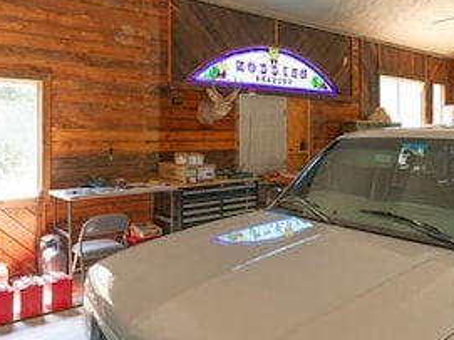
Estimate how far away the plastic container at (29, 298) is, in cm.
387.1
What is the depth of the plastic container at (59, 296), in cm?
402.7
